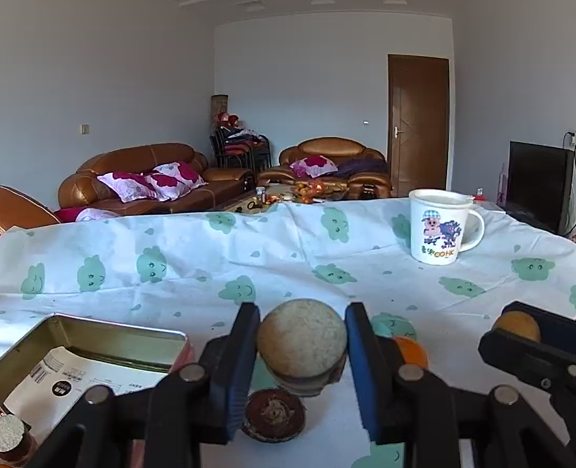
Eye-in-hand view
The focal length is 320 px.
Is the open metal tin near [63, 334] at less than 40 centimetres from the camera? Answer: yes
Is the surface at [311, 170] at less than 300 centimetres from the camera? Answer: no
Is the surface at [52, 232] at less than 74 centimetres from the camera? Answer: yes
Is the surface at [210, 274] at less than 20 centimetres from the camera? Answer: no
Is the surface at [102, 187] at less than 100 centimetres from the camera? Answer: no
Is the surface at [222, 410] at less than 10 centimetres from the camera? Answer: yes
